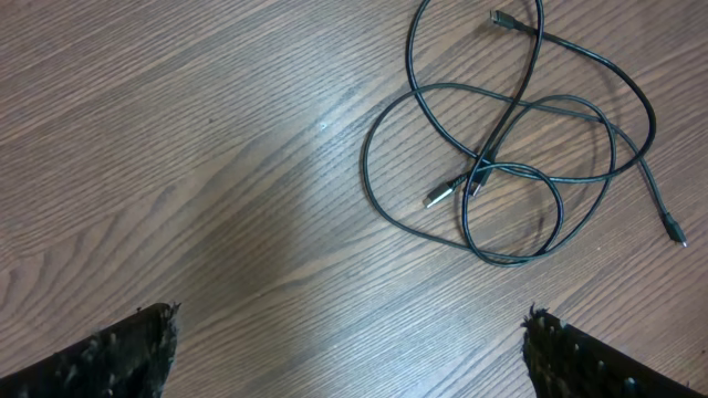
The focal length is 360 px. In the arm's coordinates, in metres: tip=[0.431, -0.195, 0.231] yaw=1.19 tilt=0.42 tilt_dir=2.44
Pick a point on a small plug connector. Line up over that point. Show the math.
Small plug connector: pixel (675, 231)
Spot straight below the gripper: (317, 221)
Error right in the picture ≈ 0.368 m
Error up in the picture ≈ -0.010 m
Picture right, in the arm's axes = (cos(yaw), sin(yaw)) = (cos(1.19), sin(1.19)) = (0.372, 0.928)
Picture up, in the arm's axes = (-sin(yaw), cos(yaw)) = (-0.928, 0.372)
Move = error right · picture right + error up · picture up = 0.368 · (0.372, 0.928) + (-0.010) · (-0.928, 0.372) = (0.146, 0.338) m
New position = tip + move = (0.431, -0.195) + (0.146, 0.338) = (0.577, 0.143) m
Distance to move = √(0.146² + 0.338²) = 0.368 m
Already lined up (within 0.02 m)? 0.368 ≥ 0.02, so no
